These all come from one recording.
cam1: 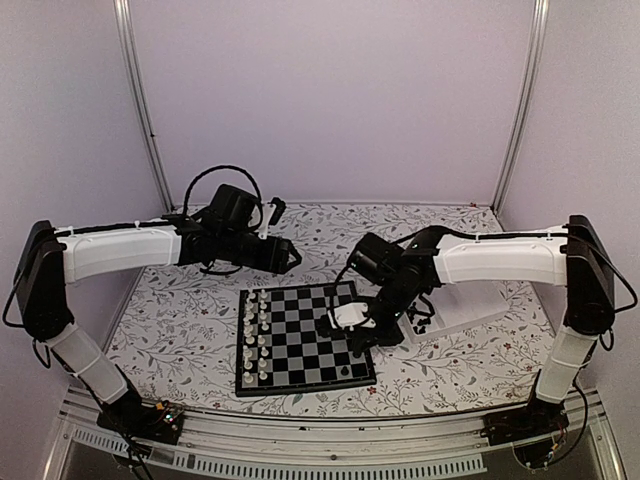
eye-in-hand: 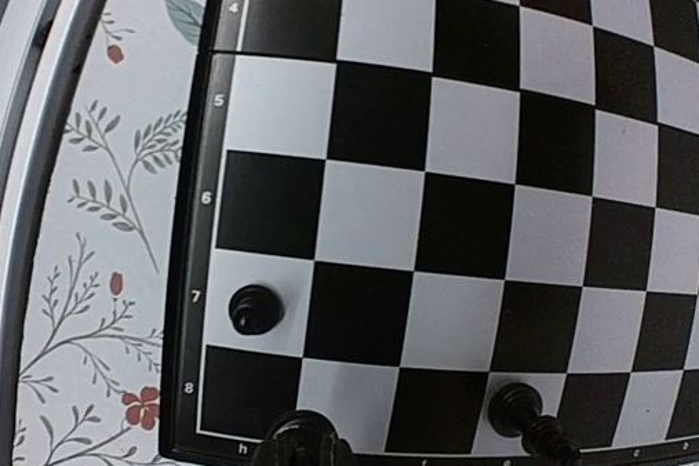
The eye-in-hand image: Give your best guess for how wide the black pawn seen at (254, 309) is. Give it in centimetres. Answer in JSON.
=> {"result_cm": 1.7}
